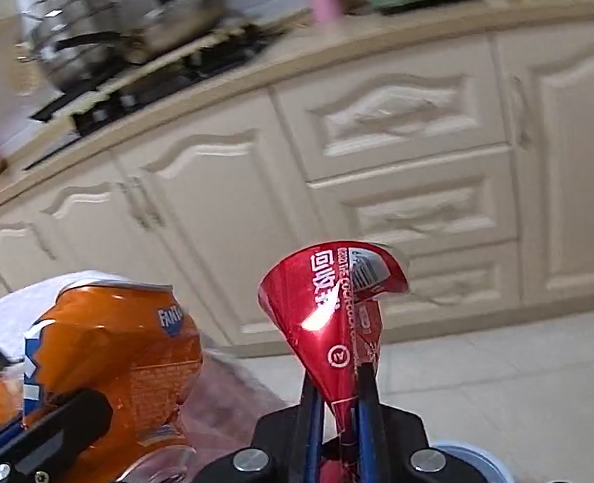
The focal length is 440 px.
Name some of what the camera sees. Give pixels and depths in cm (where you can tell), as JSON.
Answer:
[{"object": "orange can", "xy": [124, 369], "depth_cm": 14.2}, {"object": "pale blue bin", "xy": [485, 464]}]

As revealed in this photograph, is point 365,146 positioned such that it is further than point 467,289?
No

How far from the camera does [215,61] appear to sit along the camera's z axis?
102.6 centimetres

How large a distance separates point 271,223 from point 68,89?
29.94 inches

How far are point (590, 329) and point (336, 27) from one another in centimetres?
95.3

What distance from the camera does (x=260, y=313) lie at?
1148mm

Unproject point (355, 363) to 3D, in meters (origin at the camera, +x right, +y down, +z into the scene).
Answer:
(0.014, 0.030, 0.103)

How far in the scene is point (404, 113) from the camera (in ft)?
2.455

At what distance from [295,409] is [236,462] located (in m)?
0.024

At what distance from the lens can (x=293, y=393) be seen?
3.751 feet

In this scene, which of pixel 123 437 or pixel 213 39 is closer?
pixel 123 437

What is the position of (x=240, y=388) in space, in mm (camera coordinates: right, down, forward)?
(-64, 160, 457)

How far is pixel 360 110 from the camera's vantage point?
0.763 m

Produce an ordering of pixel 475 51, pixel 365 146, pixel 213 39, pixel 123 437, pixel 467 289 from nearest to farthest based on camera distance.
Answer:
pixel 123 437 → pixel 475 51 → pixel 365 146 → pixel 213 39 → pixel 467 289

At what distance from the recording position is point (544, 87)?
65.0cm

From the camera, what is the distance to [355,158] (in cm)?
82.3

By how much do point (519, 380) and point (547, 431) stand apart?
0.156 metres

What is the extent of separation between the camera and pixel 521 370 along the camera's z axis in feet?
3.010
